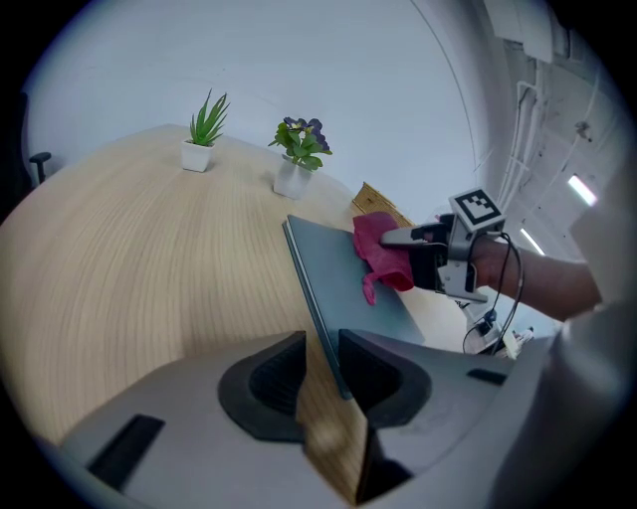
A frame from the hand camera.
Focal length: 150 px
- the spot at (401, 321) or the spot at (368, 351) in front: spot at (368, 351)
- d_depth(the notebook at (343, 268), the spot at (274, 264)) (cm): 3.9
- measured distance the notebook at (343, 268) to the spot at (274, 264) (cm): 8.9
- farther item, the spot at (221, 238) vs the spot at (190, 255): spot at (221, 238)
